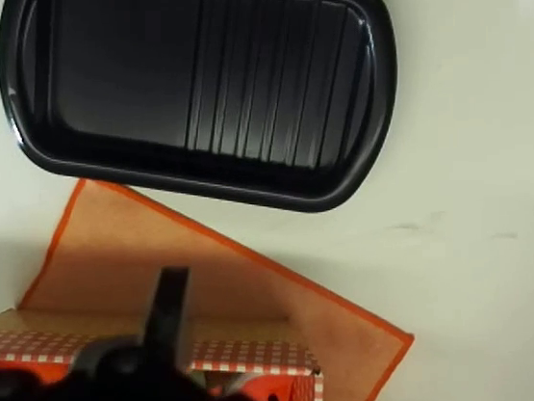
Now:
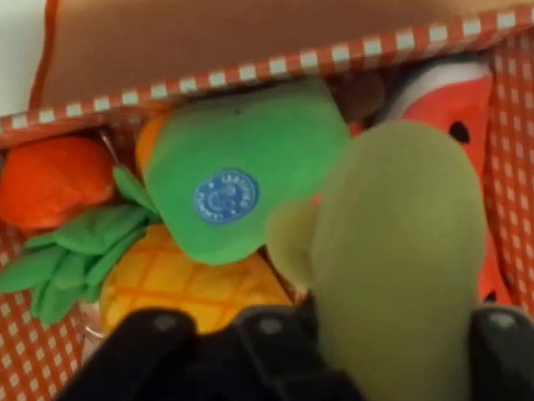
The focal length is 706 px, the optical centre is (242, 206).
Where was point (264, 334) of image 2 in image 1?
on the gripper
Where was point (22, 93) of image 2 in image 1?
[20, 289]
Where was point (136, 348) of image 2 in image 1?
on the gripper
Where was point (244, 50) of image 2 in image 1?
hidden
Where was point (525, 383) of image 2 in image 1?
on the gripper
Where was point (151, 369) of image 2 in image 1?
on the gripper
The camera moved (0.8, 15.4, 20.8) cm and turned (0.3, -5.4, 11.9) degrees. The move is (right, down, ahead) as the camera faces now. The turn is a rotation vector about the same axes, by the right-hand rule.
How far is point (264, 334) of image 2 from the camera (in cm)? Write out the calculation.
Match in image 1: it moves with the camera, so can't triangulate
Estimated depth ~ 12.4 cm
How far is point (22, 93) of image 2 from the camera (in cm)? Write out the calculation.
Match in image 1: (20, 289)
Lens distortion: small
With the camera's turn undone = (20, 289) rotated by (-0.3, 5.4, -11.9) degrees = (112, 327)
Disparity in y = 327 - 93 = 234 px
Pixels from centre = 327 - 206 = 121 px
Depth = (focal length * move down - pixels from centre * move ahead) / disparity = (706 * 15.4 - 121 * 20.8) / 234 = (10872.4 - 2516.8) / 234 = 8355.6 / 234 = 35.7 cm
